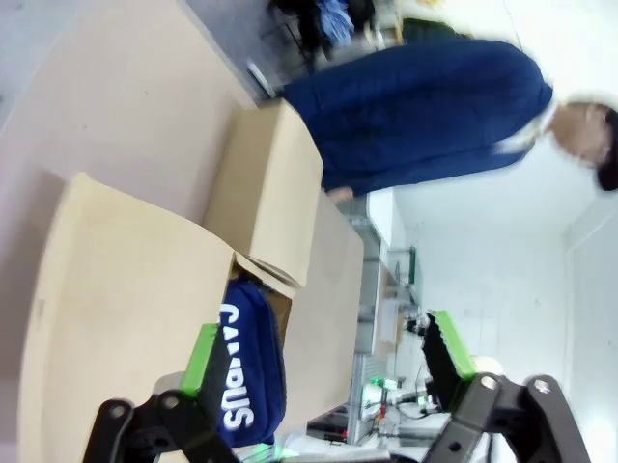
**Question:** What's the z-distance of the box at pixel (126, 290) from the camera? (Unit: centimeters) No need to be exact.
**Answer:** 27

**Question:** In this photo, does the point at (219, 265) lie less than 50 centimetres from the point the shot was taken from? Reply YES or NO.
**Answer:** YES

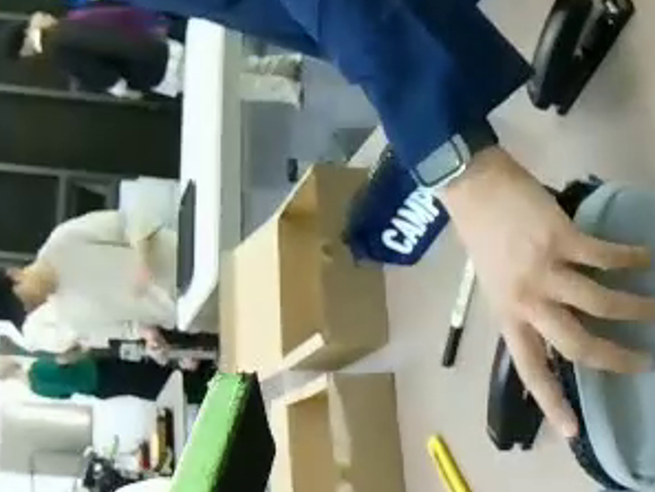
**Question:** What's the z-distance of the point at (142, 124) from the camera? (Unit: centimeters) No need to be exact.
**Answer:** 604

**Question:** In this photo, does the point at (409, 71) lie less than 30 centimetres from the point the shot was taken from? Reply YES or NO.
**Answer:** NO

